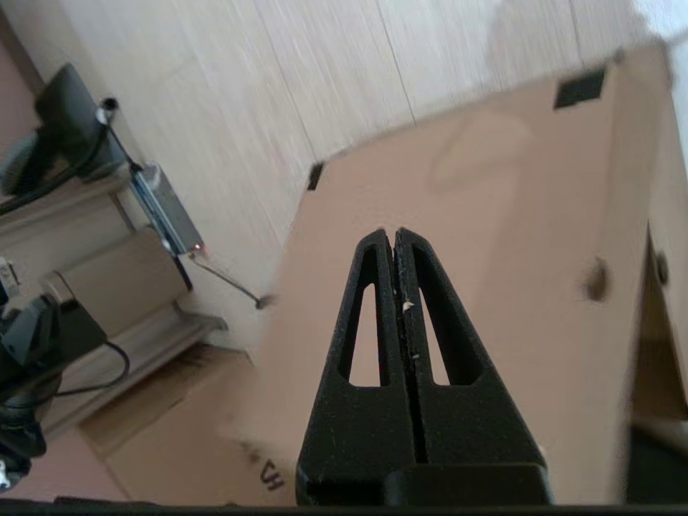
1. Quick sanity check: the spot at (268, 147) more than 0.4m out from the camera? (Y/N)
Y
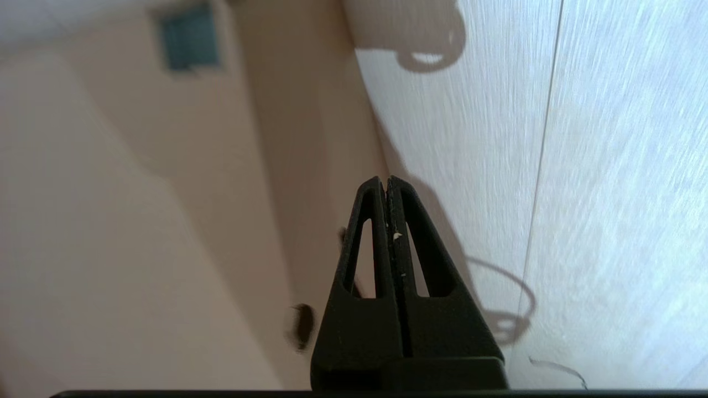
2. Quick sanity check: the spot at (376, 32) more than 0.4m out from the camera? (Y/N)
N
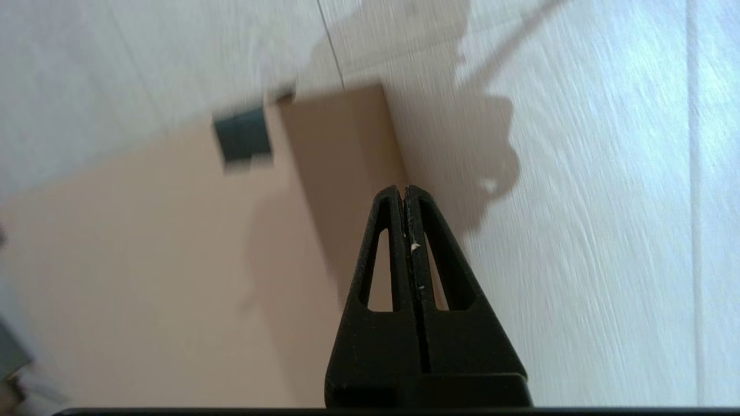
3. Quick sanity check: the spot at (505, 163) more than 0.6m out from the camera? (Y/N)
N
